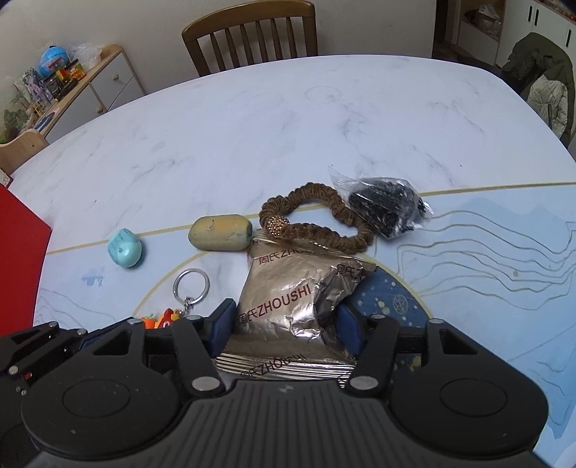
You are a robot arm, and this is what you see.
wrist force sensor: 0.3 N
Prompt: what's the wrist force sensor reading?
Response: the wrist force sensor reads 0.3 N.

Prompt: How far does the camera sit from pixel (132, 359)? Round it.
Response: 6 cm

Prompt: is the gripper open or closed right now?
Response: the gripper is open, with its two black fingers spread apart.

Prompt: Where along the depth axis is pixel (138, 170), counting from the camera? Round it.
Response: 28 cm

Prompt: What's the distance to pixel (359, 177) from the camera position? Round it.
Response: 22 cm

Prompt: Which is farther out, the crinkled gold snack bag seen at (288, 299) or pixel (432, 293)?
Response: Pixel (432, 293)

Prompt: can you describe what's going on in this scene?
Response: a black gripper is reaching over a white and blue table with wavy lines on it, with a crinkled gold packet in front of it. around the packet there's a brown twisted loop, a dark spotted plastic wrapper, a small olive-coloured object, a little teal thing and a metal ring. a wooden chair and some cabinets are in the background.

